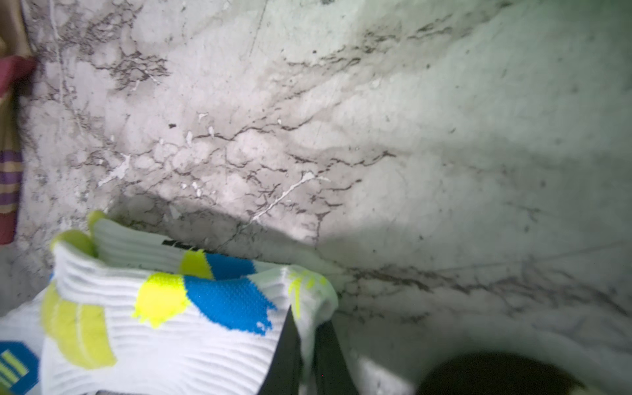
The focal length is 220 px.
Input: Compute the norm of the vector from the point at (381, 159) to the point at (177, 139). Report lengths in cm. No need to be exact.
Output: The segment joining the point at (381, 159) and the point at (177, 139) has a length of 13 centimeters.
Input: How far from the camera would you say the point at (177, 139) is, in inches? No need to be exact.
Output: The point at (177, 139) appears at a camera distance of 6 inches.
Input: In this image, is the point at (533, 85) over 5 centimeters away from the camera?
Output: Yes
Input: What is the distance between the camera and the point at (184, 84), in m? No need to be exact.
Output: The point at (184, 84) has a depth from the camera of 0.14 meters.
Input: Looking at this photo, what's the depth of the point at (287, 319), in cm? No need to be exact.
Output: From the lens, the point at (287, 319) is about 8 centimeters away.
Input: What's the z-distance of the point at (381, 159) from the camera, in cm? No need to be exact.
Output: Measured from the camera, the point at (381, 159) is 10 centimeters away.
